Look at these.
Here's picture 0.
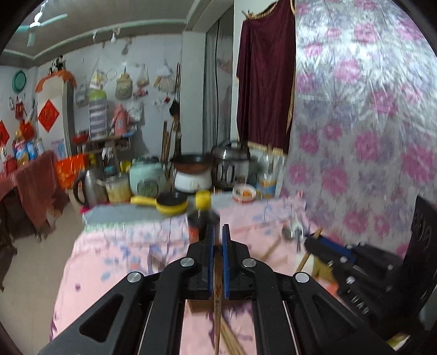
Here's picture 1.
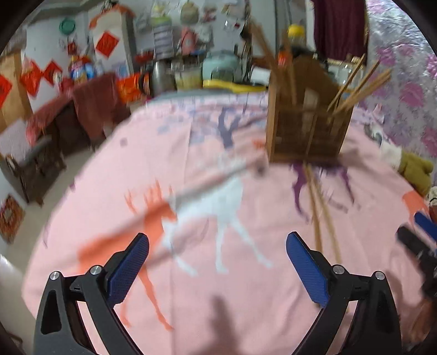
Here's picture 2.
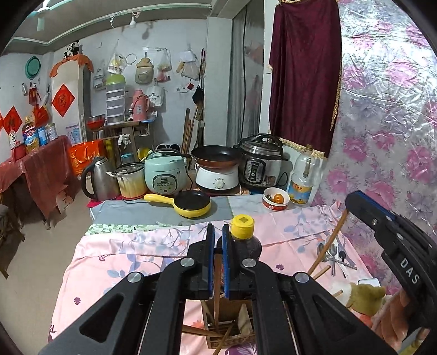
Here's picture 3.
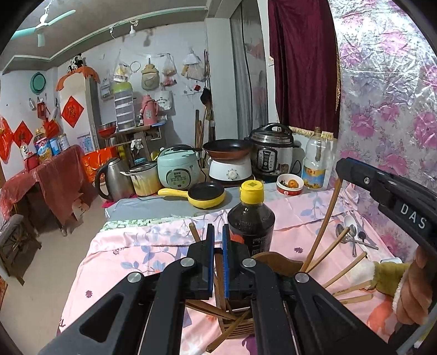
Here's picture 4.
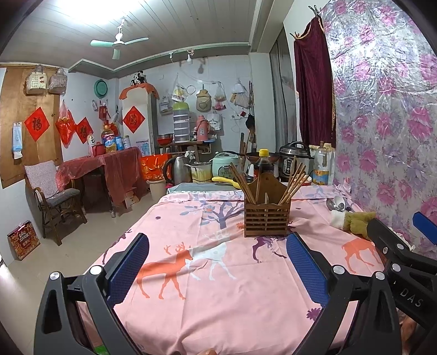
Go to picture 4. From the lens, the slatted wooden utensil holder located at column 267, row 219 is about 508 millimetres away.
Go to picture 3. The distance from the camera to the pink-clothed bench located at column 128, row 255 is 427 millimetres.
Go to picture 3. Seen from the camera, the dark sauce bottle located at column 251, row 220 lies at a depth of 238 millimetres.
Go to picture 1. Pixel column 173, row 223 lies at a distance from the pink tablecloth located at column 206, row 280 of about 89 millimetres.
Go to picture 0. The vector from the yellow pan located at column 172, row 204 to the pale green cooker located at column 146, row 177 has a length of 224 millimetres.
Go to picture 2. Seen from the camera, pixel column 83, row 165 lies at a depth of 1440 millimetres.
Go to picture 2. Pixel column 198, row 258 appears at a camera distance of 85 millimetres.
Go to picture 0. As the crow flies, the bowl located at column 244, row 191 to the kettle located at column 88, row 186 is 873 millimetres.
